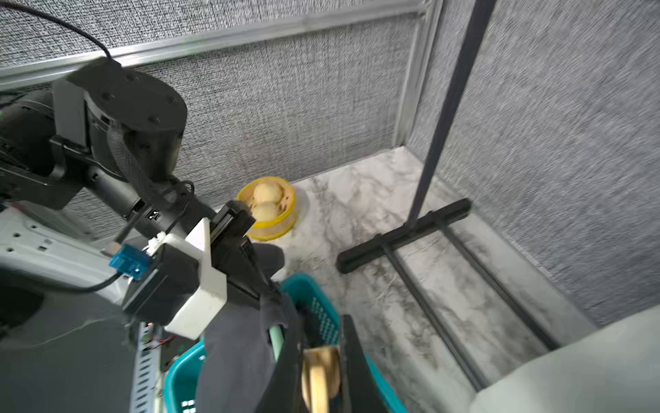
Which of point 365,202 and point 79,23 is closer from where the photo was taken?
point 79,23

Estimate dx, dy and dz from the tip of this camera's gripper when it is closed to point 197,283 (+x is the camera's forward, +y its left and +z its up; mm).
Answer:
(39, 74, 5)

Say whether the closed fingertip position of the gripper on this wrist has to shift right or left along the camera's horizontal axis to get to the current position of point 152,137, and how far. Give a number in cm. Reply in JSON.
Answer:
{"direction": "left", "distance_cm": 12.1}

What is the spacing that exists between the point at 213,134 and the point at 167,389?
509mm

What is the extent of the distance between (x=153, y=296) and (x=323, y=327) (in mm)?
352

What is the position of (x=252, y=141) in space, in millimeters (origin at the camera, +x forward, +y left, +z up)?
(668, 200, 159)

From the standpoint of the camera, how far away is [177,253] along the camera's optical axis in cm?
14.2

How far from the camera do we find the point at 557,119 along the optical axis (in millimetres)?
448

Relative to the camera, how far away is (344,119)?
0.74 meters

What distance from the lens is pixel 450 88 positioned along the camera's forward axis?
32.9 cm

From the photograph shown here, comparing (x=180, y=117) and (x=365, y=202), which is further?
(x=365, y=202)

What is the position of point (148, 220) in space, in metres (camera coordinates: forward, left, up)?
(0.205, 0.155, -0.017)

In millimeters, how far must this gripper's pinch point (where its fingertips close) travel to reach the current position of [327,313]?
316

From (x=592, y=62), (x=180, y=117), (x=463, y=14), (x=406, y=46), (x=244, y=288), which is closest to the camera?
(x=180, y=117)

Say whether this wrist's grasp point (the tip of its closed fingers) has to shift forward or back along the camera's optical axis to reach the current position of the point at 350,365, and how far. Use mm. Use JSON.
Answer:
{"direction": "back", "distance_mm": 28}

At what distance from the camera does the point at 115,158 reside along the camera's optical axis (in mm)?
163

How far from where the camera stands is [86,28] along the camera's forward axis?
0.41 metres

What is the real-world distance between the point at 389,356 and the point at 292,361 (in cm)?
45.3

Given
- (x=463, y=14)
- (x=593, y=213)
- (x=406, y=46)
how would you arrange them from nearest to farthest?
(x=593, y=213), (x=463, y=14), (x=406, y=46)

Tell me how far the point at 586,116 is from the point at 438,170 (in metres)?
0.36

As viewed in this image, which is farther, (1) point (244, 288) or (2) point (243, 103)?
(2) point (243, 103)

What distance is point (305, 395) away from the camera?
0.07m

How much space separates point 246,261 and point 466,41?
1.168 feet

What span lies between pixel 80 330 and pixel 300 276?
19.72 inches

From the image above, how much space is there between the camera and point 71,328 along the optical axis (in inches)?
19.55

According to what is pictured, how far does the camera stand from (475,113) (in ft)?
1.97

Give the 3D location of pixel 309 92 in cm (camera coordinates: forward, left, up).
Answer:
(64.6, 3.3, 28.2)
